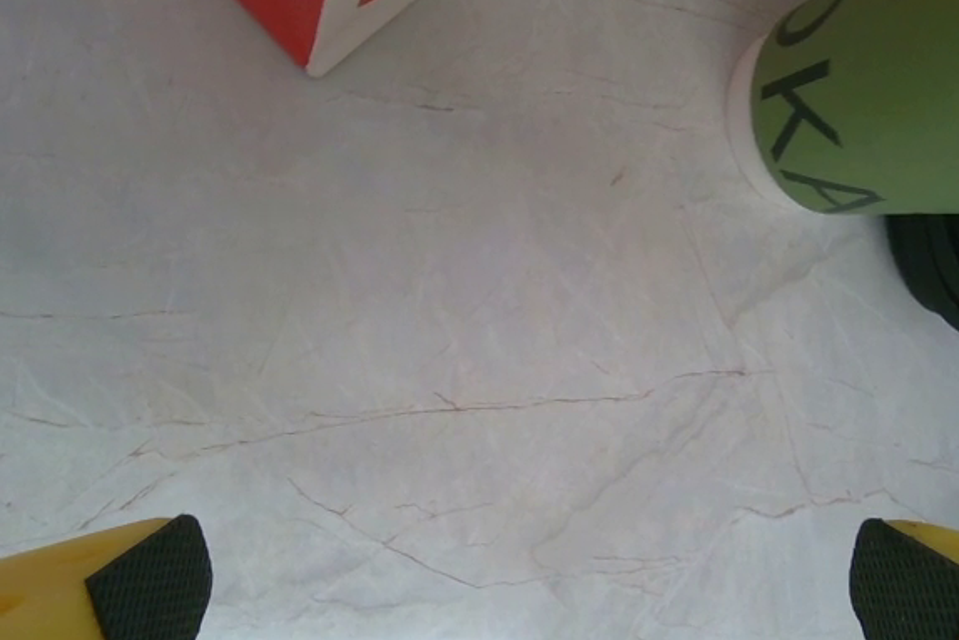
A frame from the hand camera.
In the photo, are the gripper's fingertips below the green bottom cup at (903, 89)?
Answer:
Yes.
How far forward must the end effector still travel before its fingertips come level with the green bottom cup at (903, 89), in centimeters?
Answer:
8.3 centimeters.
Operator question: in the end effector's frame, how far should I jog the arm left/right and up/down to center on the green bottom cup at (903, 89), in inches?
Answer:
Right 3.3 inches and up 2.1 inches.
